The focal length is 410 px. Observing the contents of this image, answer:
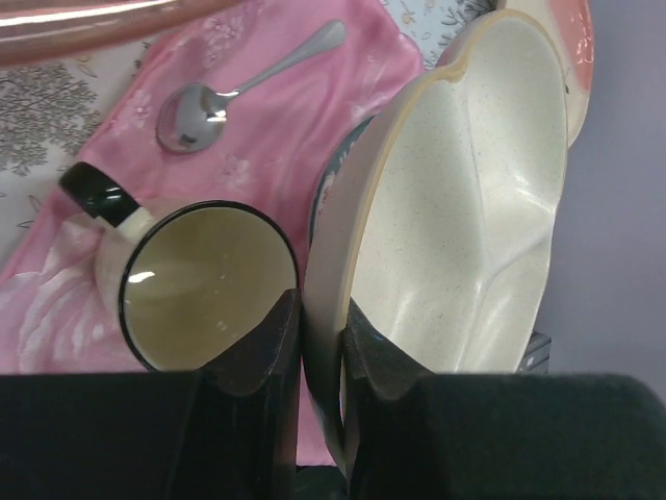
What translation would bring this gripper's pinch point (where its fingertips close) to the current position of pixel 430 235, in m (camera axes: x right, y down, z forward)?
(0.046, -0.026, 0.025)

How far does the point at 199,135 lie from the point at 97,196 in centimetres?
9.2

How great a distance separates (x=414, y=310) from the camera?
181mm

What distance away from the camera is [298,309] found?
0.123 m

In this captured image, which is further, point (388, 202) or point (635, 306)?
point (635, 306)

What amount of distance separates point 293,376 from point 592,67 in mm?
620

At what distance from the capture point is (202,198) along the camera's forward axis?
0.857ft

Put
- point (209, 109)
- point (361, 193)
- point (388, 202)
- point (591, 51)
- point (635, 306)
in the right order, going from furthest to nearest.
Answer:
1. point (635, 306)
2. point (591, 51)
3. point (209, 109)
4. point (388, 202)
5. point (361, 193)

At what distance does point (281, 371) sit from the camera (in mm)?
78

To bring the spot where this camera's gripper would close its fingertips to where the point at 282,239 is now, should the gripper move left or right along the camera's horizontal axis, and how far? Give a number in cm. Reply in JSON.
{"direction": "left", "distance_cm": 2.0}

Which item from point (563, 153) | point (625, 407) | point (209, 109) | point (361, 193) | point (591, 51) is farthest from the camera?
point (591, 51)

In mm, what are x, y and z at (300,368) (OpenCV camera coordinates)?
(-7, 32, 113)

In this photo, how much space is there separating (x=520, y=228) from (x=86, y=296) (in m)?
0.242

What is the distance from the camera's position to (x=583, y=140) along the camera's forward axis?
0.546 meters

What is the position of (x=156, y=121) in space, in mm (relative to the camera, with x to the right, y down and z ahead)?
(-94, -74, 226)

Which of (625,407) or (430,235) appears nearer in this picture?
(625,407)

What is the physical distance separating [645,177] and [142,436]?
0.634 meters

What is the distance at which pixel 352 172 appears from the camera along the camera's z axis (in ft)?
0.375

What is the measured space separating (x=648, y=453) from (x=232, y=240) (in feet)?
0.608

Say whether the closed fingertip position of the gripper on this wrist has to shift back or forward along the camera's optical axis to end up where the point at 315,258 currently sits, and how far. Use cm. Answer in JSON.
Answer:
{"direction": "back", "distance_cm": 3.2}

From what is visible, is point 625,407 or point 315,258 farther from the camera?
point 315,258

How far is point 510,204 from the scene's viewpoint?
215 mm

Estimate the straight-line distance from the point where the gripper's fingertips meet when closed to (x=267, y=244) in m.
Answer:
0.066

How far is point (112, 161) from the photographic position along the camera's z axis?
21.4cm

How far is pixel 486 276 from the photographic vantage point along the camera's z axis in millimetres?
206

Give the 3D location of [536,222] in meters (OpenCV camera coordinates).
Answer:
(0.118, -0.018, 0.226)

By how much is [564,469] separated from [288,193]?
0.271 meters
